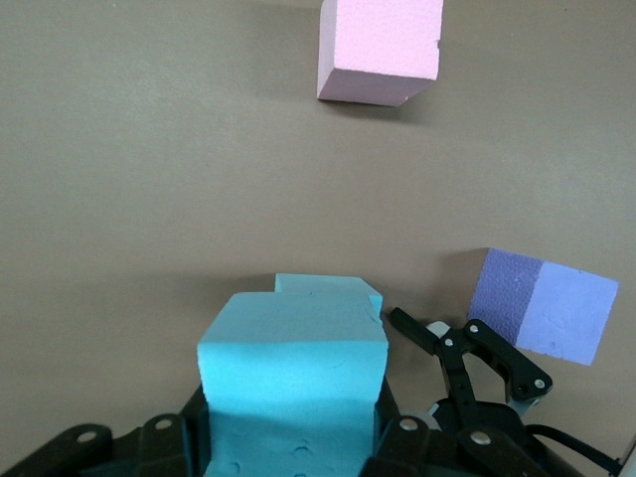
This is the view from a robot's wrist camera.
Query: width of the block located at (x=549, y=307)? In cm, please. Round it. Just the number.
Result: 6
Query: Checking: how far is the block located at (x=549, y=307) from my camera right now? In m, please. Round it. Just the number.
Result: 0.24
